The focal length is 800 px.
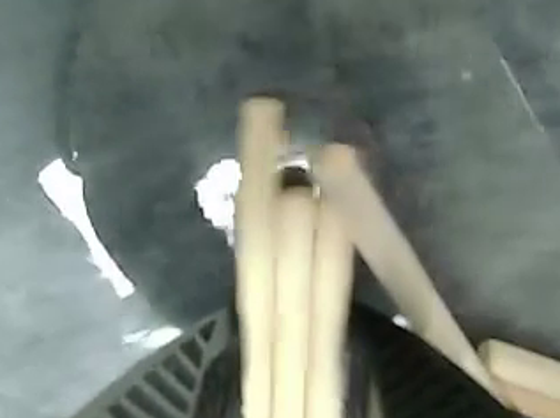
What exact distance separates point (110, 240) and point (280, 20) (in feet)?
0.12

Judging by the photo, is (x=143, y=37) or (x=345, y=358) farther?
(x=345, y=358)

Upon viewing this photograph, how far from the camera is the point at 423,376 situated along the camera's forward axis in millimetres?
104

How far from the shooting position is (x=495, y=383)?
11.9 cm

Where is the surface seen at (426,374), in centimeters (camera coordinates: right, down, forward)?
(1.9, 2.2, 10.4)

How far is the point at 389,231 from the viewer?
104mm

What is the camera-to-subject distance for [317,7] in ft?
0.29

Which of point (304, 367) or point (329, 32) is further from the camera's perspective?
point (304, 367)

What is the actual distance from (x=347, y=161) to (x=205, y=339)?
31 millimetres

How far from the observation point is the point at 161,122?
9.5cm

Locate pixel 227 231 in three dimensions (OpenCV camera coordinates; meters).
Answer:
(-0.007, 0.003, 0.103)

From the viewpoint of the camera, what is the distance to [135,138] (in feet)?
0.31

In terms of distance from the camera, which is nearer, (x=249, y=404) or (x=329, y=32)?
(x=329, y=32)

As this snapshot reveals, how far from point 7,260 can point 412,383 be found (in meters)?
0.05

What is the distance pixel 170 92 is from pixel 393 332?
0.05 meters

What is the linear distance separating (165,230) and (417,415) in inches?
1.55

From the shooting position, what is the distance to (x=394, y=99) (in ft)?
0.31

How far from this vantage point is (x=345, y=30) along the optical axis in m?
0.09

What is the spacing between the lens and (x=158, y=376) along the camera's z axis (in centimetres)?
10.4

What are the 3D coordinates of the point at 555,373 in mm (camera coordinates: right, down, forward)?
(41, 24, 117)

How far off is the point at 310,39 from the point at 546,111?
3.1cm
